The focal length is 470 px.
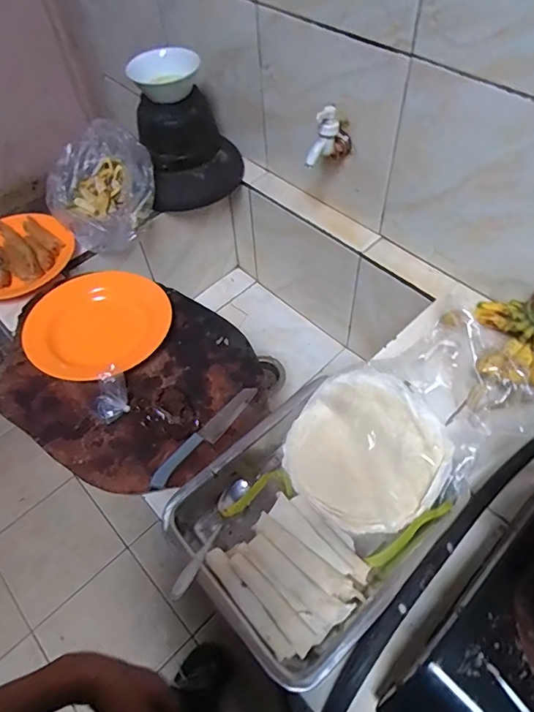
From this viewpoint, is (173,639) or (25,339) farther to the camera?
(173,639)

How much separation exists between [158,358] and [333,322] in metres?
0.470

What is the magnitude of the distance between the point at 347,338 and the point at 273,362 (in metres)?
0.173

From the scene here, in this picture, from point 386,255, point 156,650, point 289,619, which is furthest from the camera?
point 156,650

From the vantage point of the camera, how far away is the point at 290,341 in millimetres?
1096

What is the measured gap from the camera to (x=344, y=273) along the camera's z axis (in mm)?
905

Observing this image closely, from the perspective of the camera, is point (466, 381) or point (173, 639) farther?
point (173, 639)

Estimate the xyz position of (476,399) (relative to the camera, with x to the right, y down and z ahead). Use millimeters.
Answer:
(287, 60, 641)

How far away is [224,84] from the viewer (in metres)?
0.883

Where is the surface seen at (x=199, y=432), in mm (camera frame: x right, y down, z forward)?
(-89, 101, 616)

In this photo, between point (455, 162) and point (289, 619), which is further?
point (455, 162)

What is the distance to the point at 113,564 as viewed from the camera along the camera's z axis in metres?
1.302

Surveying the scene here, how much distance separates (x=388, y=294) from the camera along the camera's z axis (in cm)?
84.3

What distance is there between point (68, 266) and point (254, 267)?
46.1 cm

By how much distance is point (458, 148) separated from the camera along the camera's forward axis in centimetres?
64.6

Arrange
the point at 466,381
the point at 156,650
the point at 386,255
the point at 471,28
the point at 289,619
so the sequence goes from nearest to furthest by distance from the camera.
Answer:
the point at 289,619 < the point at 471,28 < the point at 466,381 < the point at 386,255 < the point at 156,650

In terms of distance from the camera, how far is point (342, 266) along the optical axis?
90.0cm

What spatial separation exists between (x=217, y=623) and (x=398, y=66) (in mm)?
1238

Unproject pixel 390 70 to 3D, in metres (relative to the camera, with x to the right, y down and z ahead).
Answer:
(0.171, -0.395, 0.648)

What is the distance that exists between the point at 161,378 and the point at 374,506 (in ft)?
1.103

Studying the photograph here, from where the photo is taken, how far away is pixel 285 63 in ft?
2.522

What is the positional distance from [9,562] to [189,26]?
54.41 inches

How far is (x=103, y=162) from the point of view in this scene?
92.5 centimetres
